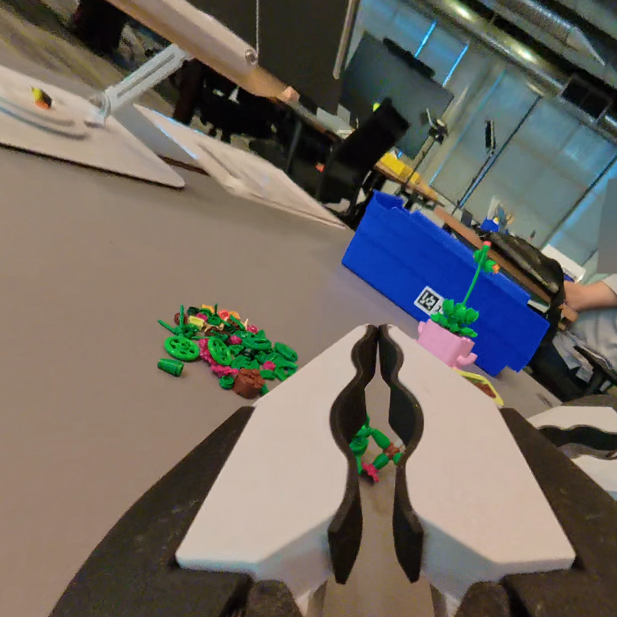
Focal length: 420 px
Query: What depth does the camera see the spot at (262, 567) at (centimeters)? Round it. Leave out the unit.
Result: 6
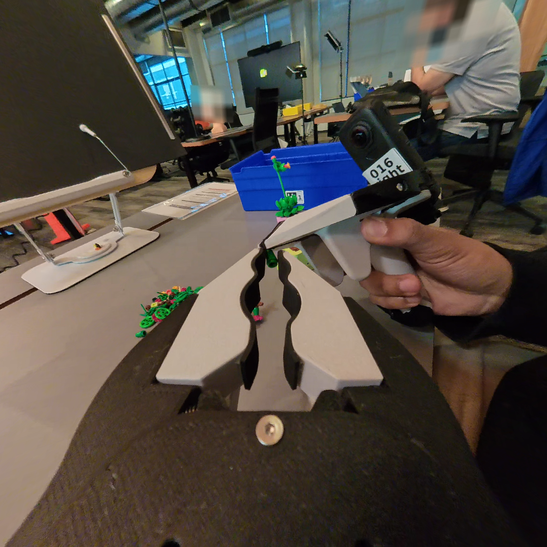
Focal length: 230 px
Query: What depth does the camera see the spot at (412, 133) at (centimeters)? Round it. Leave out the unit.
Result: 153
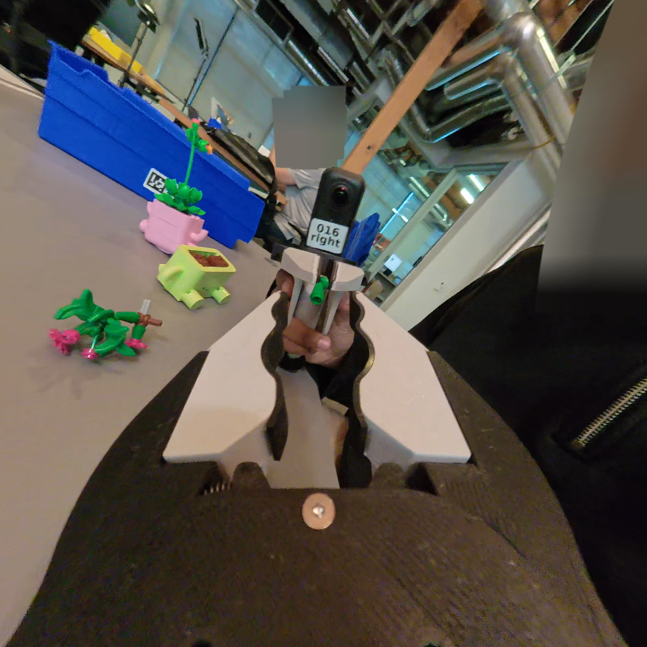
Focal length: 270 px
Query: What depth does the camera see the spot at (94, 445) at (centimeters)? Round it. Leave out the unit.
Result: 13
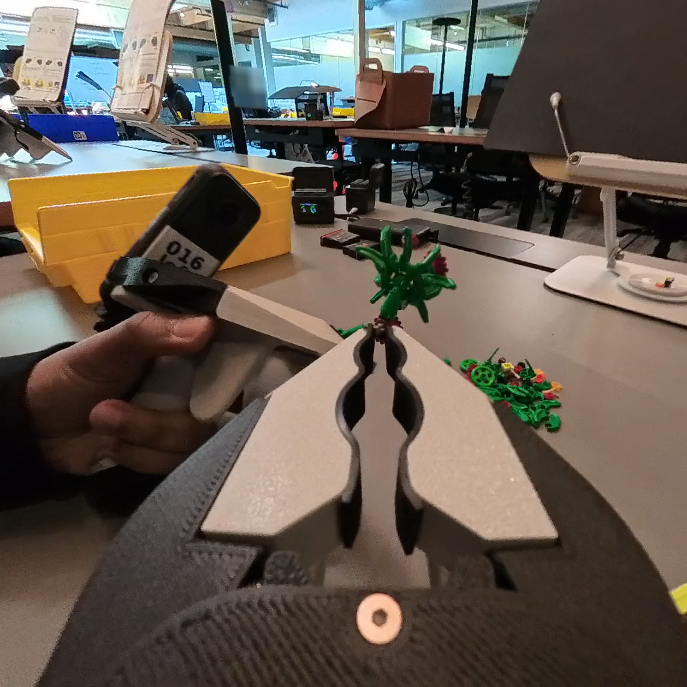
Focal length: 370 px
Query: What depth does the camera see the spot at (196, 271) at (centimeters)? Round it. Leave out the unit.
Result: 26
